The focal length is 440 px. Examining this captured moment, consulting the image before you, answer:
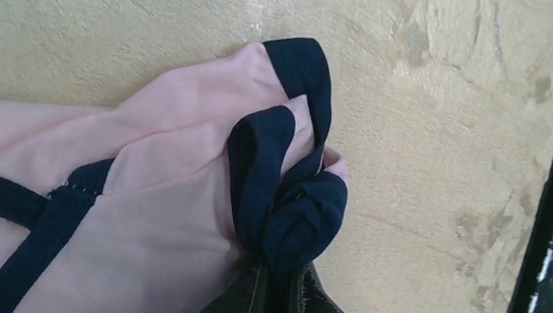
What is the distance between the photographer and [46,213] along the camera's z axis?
0.12 m

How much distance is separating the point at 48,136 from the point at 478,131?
0.16 meters

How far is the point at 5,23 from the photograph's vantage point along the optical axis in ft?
0.38

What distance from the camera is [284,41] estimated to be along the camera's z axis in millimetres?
138

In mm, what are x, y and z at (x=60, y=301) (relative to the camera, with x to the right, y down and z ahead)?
(-61, 41, 124)

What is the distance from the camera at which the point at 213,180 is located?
0.432 ft

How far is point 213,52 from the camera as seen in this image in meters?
0.14

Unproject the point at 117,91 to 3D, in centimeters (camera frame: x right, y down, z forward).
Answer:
(-4.4, -1.8, 12.7)

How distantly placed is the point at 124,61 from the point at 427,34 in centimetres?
11.0

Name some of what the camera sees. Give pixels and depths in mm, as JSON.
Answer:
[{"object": "underwear", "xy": [123, 208], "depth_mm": 125}]

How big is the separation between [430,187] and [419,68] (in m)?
0.05

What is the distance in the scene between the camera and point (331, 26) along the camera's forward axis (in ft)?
0.49

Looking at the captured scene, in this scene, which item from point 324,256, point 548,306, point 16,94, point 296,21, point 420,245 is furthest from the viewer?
point 548,306

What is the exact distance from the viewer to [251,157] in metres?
0.13

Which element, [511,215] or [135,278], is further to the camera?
[511,215]

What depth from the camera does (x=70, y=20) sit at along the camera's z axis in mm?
120

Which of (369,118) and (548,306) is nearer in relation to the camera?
(369,118)

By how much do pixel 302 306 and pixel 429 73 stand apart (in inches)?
4.54
